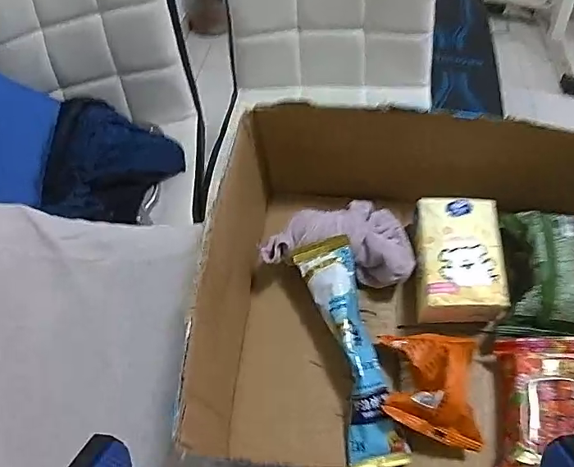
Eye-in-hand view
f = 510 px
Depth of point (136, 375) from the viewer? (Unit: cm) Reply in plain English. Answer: Point (136, 375) sits 38.0 centimetres from the camera.
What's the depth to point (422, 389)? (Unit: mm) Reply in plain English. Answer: Seen from the camera, point (422, 389) lies at a depth of 333 millimetres.
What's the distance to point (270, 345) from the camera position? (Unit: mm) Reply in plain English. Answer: Point (270, 345) sits 384 millimetres from the camera.
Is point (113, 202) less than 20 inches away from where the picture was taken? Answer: no
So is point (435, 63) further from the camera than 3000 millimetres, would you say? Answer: no
